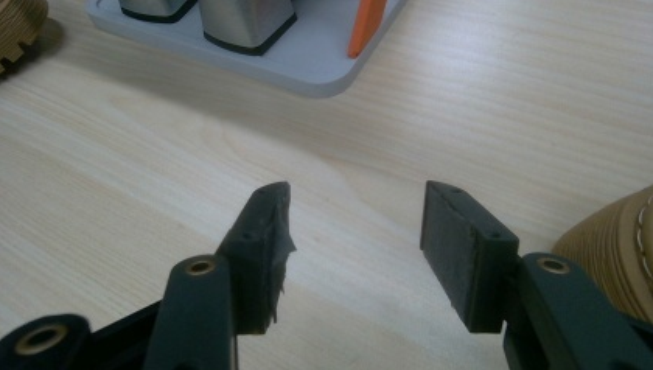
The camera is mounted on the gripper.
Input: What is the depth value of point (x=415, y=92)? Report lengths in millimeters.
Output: Its depth is about 212 millimeters.
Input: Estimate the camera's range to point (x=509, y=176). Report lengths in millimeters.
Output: Looks like 178 millimeters.
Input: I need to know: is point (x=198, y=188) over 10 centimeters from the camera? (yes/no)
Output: yes
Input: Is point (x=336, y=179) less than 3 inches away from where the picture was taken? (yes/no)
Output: no
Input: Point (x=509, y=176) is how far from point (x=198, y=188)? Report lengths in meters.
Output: Around 0.168 meters, point to point.
